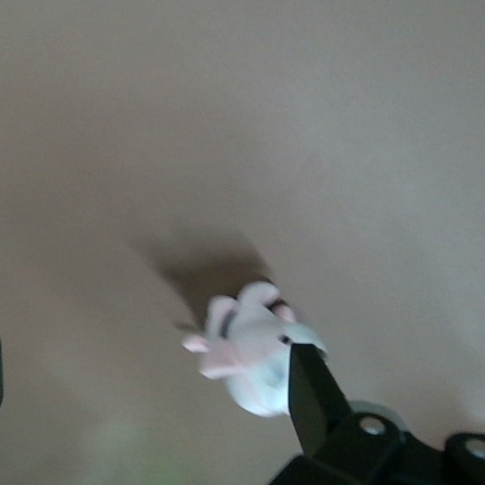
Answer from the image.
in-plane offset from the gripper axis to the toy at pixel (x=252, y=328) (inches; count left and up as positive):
[-3.9, -5.4]
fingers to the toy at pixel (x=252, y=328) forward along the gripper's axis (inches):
15.5
